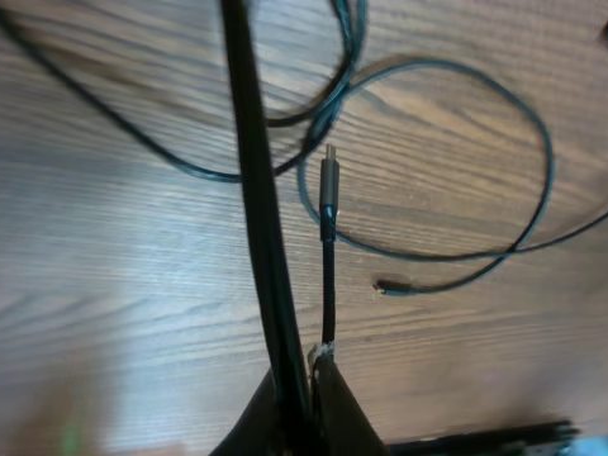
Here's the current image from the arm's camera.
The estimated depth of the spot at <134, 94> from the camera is 19.9 centimeters.
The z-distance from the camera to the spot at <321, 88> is 22.4 centimeters.
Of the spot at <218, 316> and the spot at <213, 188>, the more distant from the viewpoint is the spot at <218, 316>.
